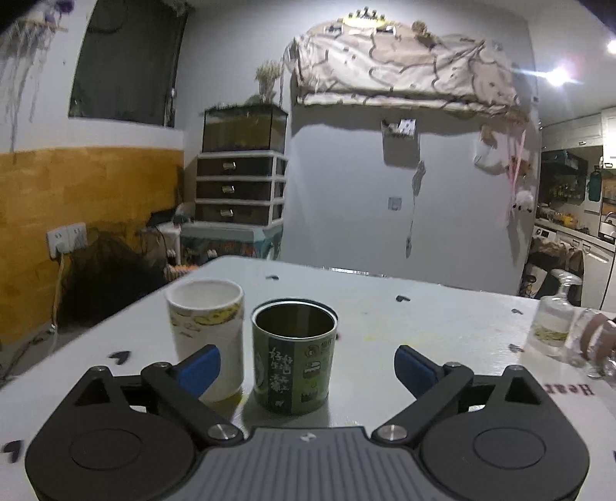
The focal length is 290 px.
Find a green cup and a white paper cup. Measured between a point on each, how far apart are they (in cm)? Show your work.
Green cup: at (293, 369), depth ~ 21.8 cm
White paper cup: at (206, 310), depth ~ 19.8 cm
Gap in the image plane ~ 7.9 cm
Depth gap = 21.8 - 19.8 = 2.0 cm
Total distance = sqrt(gap in the image plane**2 + depth gap**2) = sqrt(7.9**2 + 2.0**2) = 8.1 cm
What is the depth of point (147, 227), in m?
1.048
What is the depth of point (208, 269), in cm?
58.0
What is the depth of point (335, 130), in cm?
105.4
